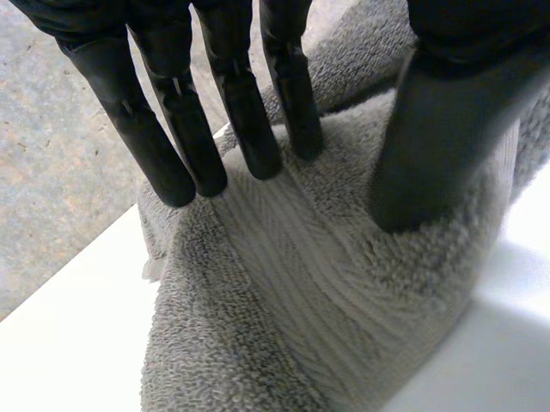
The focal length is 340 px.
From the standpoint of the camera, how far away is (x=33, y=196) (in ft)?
1.65

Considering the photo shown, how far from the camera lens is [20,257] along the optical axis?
50.7 cm

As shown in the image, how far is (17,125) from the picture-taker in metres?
0.48

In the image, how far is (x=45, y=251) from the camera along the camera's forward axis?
0.52m

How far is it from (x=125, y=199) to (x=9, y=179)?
0.16 meters

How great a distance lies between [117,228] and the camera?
524 millimetres

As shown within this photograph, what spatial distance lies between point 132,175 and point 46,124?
14.0 cm

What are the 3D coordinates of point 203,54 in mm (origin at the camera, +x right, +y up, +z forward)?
(-127, 270, 587)

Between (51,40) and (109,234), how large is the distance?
0.29 metres

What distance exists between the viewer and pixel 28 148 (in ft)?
1.61

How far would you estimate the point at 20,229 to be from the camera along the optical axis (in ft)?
1.65

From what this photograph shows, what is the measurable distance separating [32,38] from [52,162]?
0.18m

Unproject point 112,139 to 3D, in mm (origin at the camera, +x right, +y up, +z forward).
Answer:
(-264, 112, 541)

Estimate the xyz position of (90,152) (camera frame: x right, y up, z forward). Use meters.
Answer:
(-0.293, 0.090, 0.530)

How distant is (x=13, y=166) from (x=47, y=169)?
0.04m

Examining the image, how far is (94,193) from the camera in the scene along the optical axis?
54.1 cm

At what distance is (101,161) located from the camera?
0.54 metres

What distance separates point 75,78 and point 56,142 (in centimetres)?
10.2
